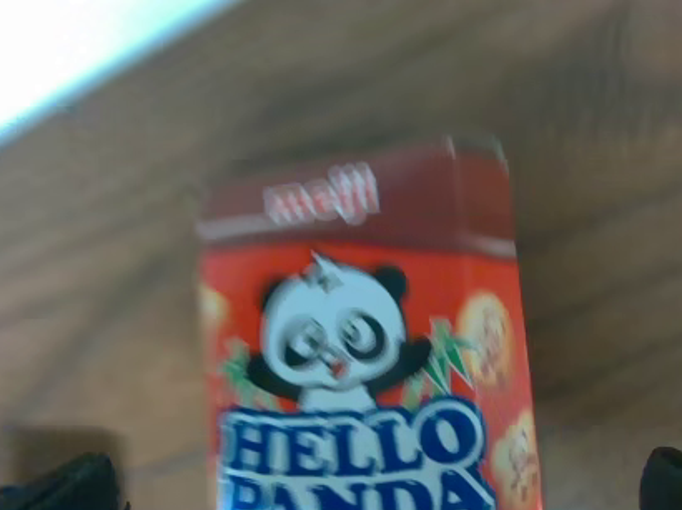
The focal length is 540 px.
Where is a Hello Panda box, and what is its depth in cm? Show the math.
Pixel: (378, 487)
Edge pixels: (207, 396), (528, 363)
Span in the image = sqrt((528 - 207)^2 + (396 - 363)^2) = 323 px
Actual span: about 7.0 cm
Distance from the camera = focal length * actual span / span in the image = 540 * 7.0 / 323 = 11.7 cm
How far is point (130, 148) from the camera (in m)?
0.17
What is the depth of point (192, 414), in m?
0.16
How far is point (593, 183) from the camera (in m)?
0.15
